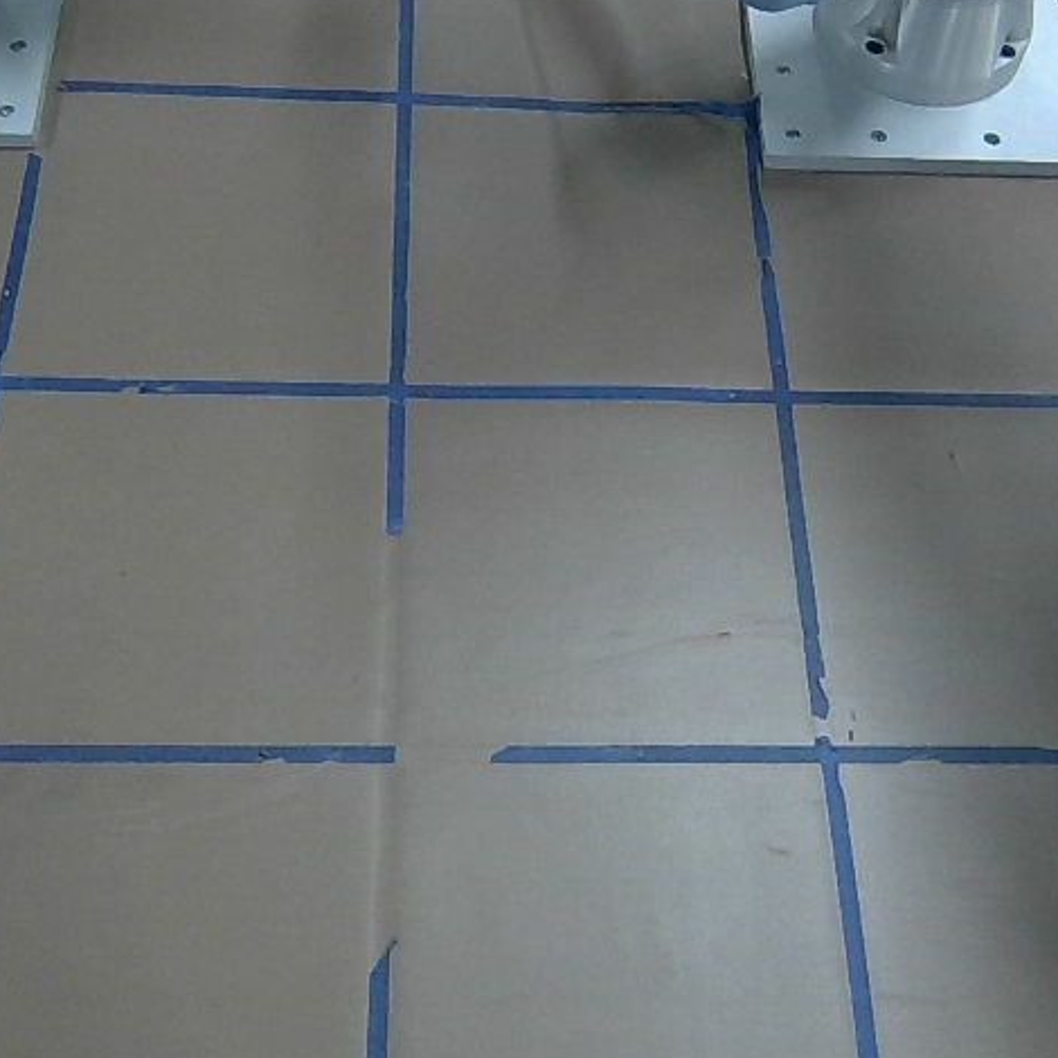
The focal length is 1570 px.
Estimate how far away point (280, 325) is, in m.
0.992
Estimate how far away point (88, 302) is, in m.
0.993
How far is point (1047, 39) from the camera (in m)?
1.131
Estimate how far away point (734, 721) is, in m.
0.870
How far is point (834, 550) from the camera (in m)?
0.932
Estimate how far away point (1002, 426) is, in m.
0.983
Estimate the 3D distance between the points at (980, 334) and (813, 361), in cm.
11.6
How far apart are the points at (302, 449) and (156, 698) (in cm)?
17.9
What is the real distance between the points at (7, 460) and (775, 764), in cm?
48.4
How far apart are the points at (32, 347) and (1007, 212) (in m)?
0.650
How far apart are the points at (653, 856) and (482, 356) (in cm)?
33.5
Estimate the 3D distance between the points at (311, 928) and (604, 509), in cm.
29.7
